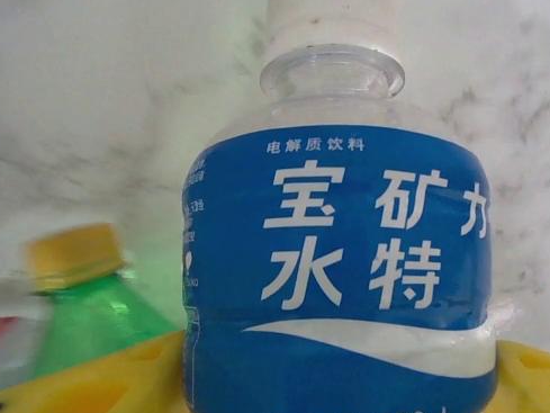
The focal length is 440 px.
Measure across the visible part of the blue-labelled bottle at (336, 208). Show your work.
Real span ≈ 6.0 cm
Edge pixels: (183, 215), (489, 202)
Span in the image = sqrt((489 - 183)^2 + (215 - 202)^2) = 306 px
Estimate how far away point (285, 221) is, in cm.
7.2
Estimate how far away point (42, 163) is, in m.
0.189
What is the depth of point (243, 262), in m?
0.073
